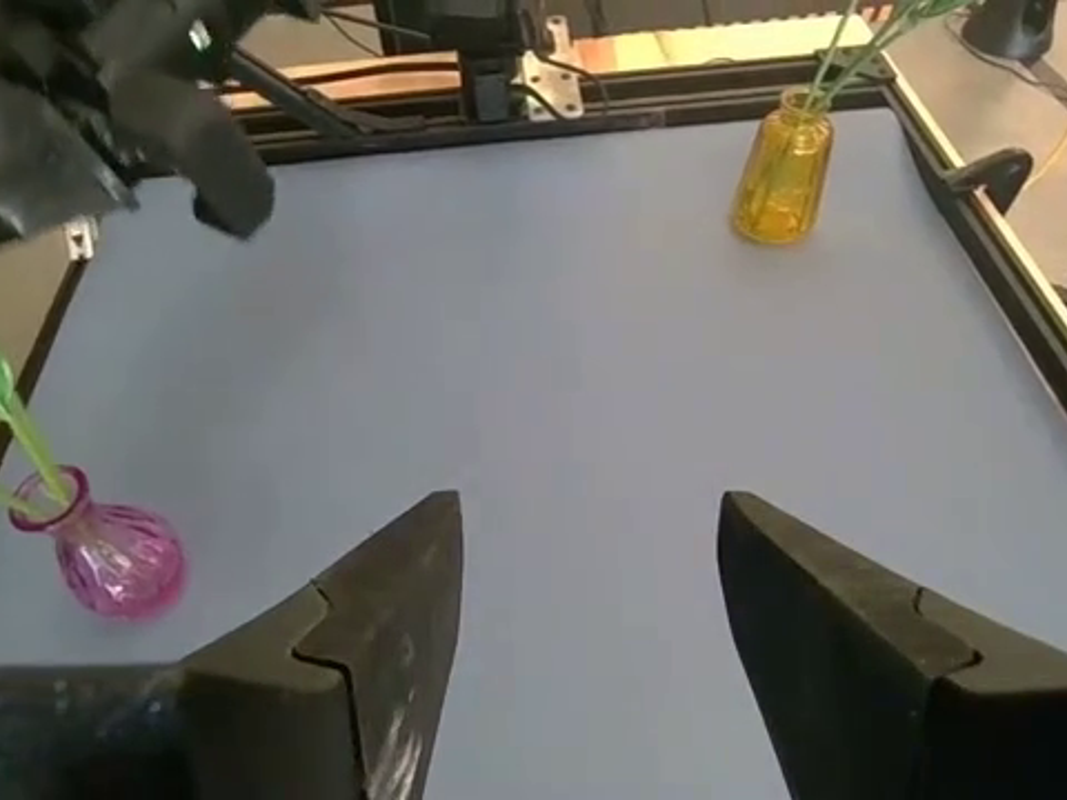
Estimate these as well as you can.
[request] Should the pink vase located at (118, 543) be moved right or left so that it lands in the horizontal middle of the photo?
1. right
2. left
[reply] 1
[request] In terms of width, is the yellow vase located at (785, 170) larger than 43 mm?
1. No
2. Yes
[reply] 2
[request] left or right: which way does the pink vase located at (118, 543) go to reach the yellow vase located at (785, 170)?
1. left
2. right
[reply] 2
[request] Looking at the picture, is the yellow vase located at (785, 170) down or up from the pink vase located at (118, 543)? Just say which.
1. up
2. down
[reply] 1
